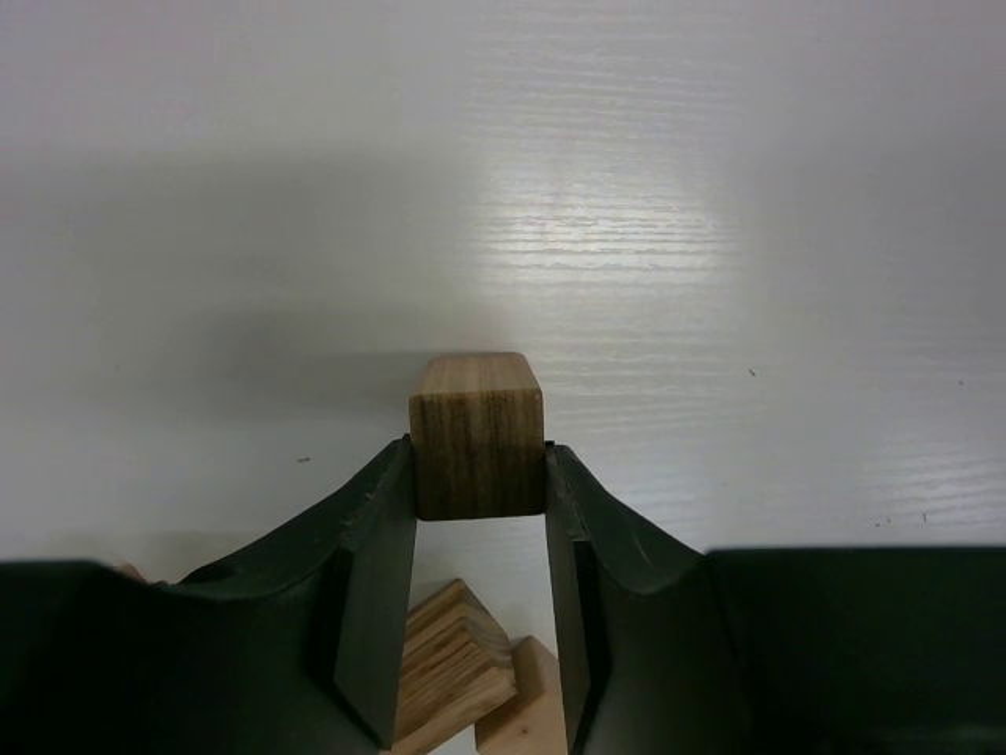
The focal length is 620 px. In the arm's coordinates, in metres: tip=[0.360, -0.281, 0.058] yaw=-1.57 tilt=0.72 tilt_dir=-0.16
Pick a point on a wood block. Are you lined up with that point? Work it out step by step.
Wood block: at (477, 416)
Spot straight below the gripper: (480, 454)
Error right in the image ~ -0.001 m
Error up in the image ~ 0.012 m
Image right, in the arm's axes = (cos(yaw), sin(yaw)) = (cos(-1.57), sin(-1.57)) = (0.001, -1.000)
Image up, in the arm's axes = (-sin(yaw), cos(yaw)) = (1.000, 0.001)
Move = error right * image right + error up * image up = -0.001 * (0.001, -1.000) + 0.012 * (1.000, 0.001) = (0.012, 0.001) m
Goal = tip + move = (0.360, -0.281) + (0.012, 0.001) = (0.372, -0.280) m
Distance to move = sqrt(0.012**2 + 0.001**2) = 0.012 m
Lined up (within 0.02 m)? 0.012 < 0.02, so yes
